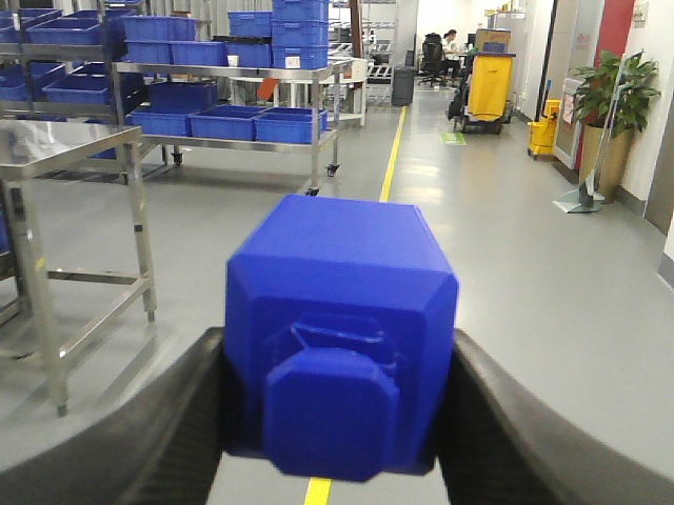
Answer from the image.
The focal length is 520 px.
Estimate how far point [203, 141] lies from point [608, 367] in the physical scene. Give it in meters. A rough figure will do. Leave out the unit.

2.8

Measure the straight-line distance from point [115, 128] to point [295, 28]. Give it in meters. A rough figure will do. Leave out the unit.

2.0

dist point [570, 317] to point [16, 316] (meters)? A rough figure will do. Leave out the unit.

2.3

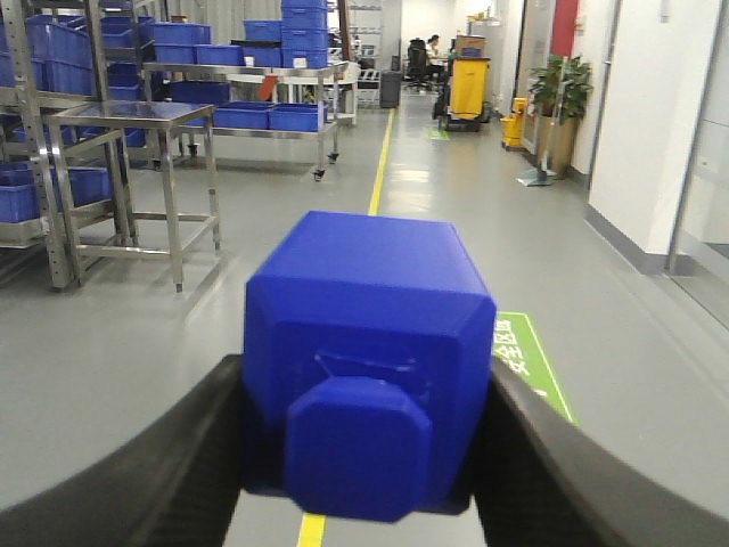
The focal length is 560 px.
Estimate how far point [538, 312] lies from point [705, 415] in the physical scene. Give it in meters. A rough figure will do. Leave out the unit.

0.8

Measure the straight-line distance from point [553, 514] to point [210, 348]. Give it in meters. A rough figure will do. Leave out the unit.

2.2

dist point [678, 386] to point [8, 197] (meters)? A rough figure will do. Leave out the unit.

2.6

